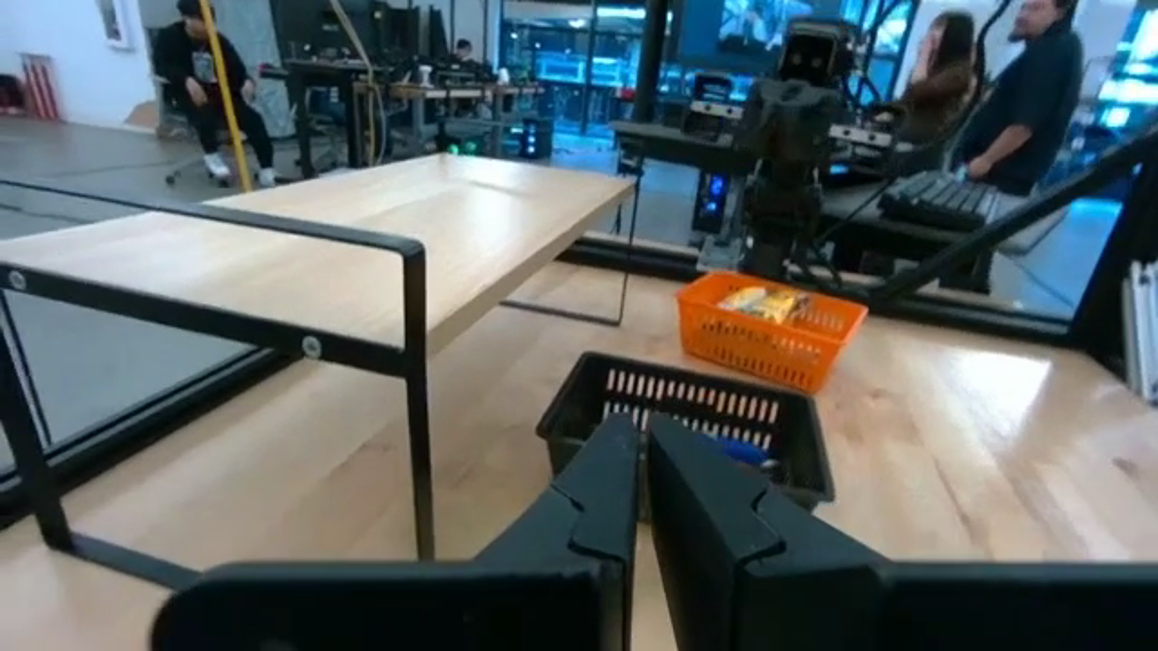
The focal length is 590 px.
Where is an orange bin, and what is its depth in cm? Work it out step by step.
Location: (786, 351)
Opposite edges: (679, 308), (840, 349)
Apparent span = √((840 - 679)² + (349 - 308)²) = 166 px
True span ≈ 14.3 cm
Depth = focal length × true span / apparent span = 590 × 14.3 / 166 = 50.8 cm
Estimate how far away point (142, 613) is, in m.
0.264
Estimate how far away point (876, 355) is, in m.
0.606
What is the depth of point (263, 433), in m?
0.391
